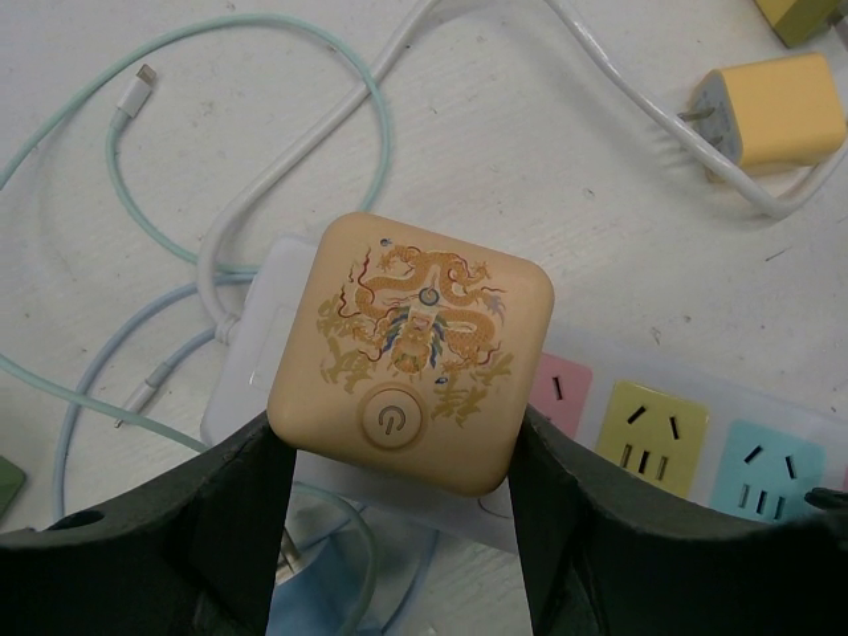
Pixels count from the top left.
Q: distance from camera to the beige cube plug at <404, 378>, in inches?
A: Roughly 4.4 inches.
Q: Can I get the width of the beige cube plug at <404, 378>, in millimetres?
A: It measures about 54 millimetres.
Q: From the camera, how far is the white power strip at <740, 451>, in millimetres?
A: About 170 millimetres from the camera.
